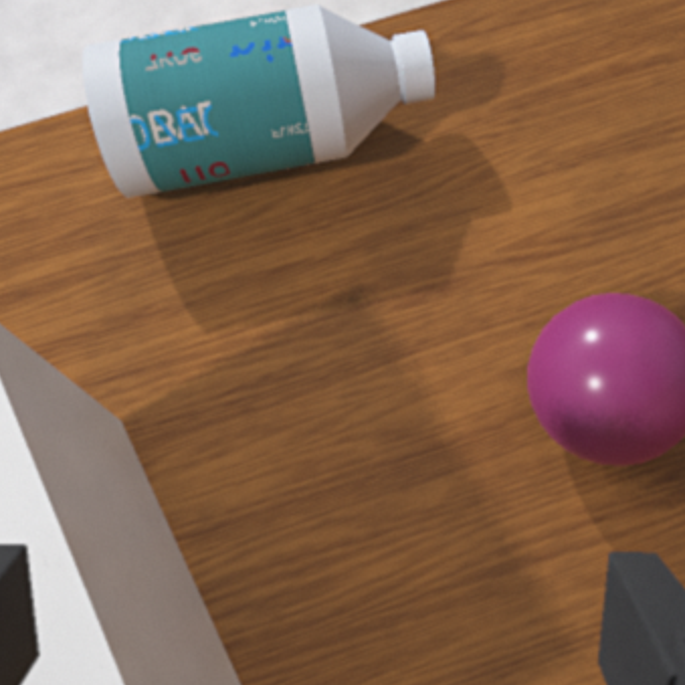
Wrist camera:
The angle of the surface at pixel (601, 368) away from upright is 66°.
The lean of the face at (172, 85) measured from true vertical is 69°.
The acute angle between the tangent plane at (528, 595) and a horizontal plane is 0°.
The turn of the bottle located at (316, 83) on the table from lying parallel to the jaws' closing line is 12°.
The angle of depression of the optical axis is 69°.
